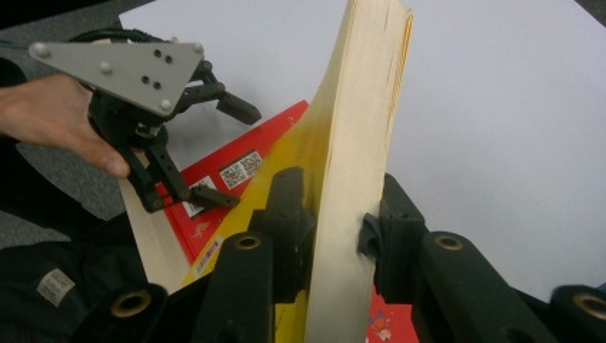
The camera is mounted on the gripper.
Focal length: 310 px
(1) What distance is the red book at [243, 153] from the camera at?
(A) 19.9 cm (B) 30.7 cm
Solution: B
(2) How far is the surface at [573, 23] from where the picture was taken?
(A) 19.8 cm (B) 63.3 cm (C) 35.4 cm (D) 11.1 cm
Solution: C
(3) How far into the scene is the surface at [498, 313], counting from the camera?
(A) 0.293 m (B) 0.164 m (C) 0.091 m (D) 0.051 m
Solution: D
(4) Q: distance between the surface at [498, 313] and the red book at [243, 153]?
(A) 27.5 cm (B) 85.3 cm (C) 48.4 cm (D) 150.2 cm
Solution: A
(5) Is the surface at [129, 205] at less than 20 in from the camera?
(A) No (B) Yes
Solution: B
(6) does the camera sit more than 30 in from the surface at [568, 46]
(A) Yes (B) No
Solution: B
